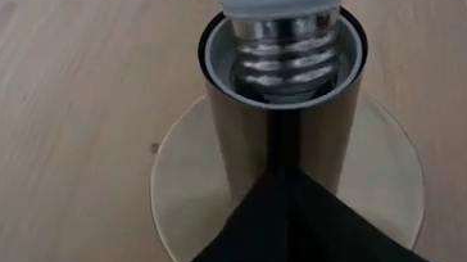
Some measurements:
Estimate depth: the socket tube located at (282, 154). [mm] 100
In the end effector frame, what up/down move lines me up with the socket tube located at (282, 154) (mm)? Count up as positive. 12
